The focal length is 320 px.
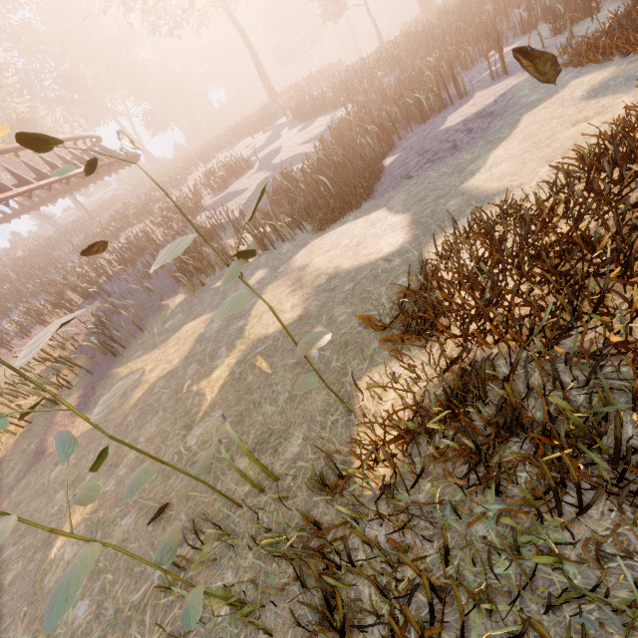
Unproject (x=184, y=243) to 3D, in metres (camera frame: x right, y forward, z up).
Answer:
(-0.95, 2.27, 0.54)

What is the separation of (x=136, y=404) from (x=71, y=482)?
179cm

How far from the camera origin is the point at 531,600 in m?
1.73

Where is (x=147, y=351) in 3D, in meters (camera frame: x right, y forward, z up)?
(-5.43, 10.08, -1.02)

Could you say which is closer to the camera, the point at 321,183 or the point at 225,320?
the point at 225,320

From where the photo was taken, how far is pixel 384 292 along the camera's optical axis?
4.79 m

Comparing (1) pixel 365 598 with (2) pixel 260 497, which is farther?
(2) pixel 260 497

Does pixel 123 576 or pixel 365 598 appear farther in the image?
pixel 123 576

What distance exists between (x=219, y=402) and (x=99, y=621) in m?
2.68

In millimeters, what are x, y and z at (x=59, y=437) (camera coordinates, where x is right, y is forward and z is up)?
(-1717, 2109, -781)

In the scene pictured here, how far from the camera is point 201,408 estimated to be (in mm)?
5395

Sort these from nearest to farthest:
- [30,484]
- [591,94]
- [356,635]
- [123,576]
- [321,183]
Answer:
[356,635]
[123,576]
[591,94]
[30,484]
[321,183]

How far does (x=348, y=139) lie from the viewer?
16.0m

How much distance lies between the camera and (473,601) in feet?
6.09

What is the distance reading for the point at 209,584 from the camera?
114 inches

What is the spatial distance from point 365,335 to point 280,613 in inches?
114

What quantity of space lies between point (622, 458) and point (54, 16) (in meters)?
72.1

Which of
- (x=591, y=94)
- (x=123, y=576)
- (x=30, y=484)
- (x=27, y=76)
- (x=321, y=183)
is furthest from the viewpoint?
(x=27, y=76)

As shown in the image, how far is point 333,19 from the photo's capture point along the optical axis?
1368 inches

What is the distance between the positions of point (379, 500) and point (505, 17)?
23864 mm

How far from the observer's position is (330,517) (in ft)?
8.86

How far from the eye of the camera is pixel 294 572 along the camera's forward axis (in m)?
2.54

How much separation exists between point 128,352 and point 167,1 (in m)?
34.2
